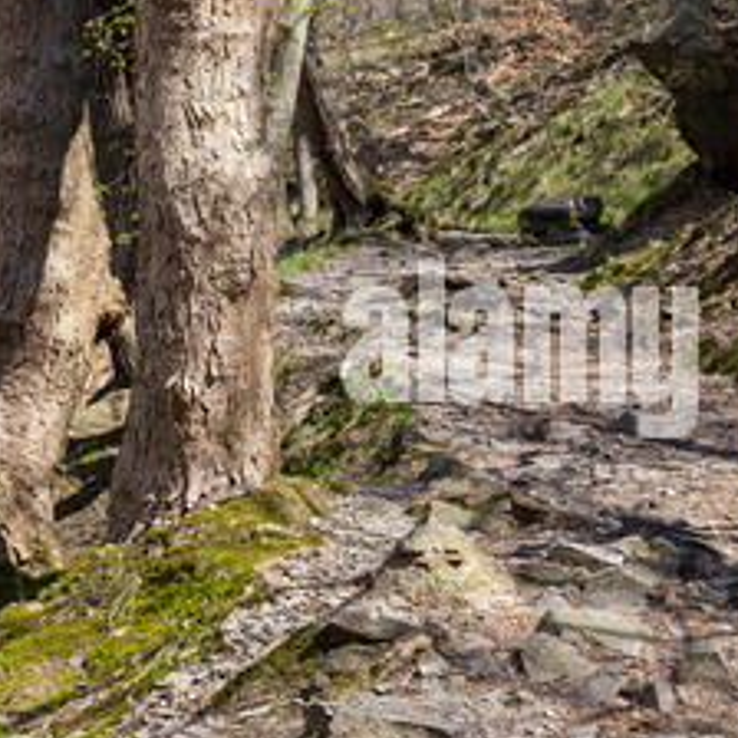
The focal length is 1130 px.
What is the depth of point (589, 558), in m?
4.648
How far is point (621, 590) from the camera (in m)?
4.363
